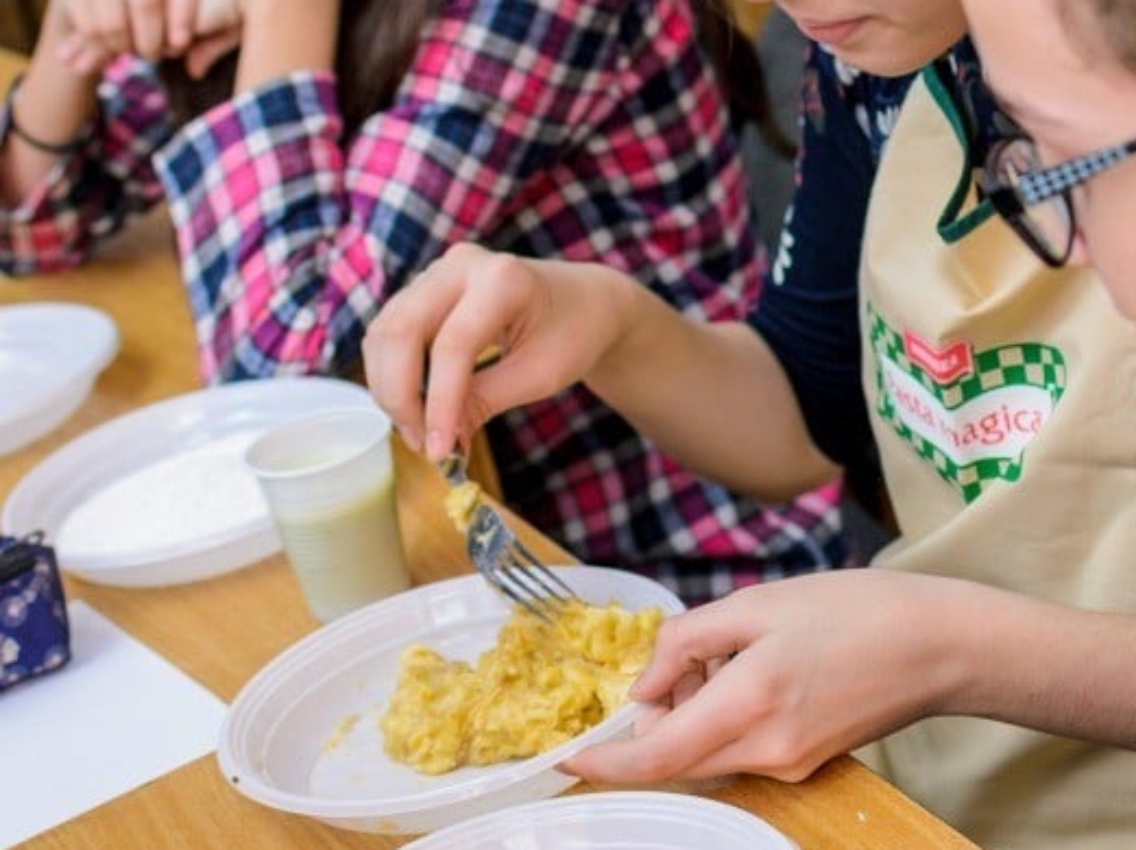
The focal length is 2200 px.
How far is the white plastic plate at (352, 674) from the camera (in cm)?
127.6
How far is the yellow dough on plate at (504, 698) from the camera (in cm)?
122.7
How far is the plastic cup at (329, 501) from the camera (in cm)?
137.9
